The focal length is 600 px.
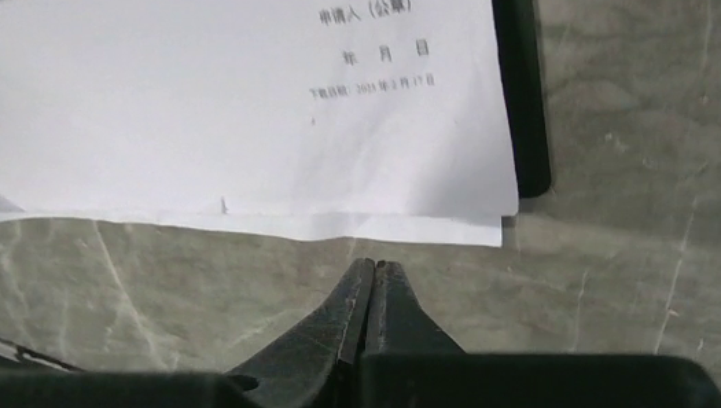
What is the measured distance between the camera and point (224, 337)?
0.811 ft

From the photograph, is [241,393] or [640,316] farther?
[640,316]

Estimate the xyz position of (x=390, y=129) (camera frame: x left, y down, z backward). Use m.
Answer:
(-0.008, -0.020, -0.159)

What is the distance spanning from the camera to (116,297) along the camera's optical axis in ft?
0.866

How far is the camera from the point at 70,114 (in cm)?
20.8

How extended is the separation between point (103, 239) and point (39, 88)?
0.214 ft

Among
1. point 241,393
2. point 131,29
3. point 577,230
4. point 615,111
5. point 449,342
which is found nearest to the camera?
point 241,393

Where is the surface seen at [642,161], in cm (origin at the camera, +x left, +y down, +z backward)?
(-6.8, -1.0, -13.9)

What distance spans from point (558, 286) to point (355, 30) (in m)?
0.091

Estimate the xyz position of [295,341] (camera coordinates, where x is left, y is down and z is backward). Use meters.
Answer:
(0.010, 0.021, -0.093)

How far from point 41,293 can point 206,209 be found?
132mm

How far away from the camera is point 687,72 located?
0.409ft

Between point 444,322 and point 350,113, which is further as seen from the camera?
point 444,322

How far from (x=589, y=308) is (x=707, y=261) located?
0.115ft

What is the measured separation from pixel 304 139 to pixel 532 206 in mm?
67

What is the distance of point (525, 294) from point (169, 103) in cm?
12.2

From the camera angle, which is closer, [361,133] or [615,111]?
[615,111]

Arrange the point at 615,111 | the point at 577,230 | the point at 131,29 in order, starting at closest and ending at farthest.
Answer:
1. the point at 615,111
2. the point at 577,230
3. the point at 131,29

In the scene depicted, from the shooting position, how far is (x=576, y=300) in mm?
168

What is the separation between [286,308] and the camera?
222 millimetres

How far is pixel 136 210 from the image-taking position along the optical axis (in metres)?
0.223

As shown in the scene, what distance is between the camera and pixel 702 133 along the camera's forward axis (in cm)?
13.0

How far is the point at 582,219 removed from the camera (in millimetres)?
153
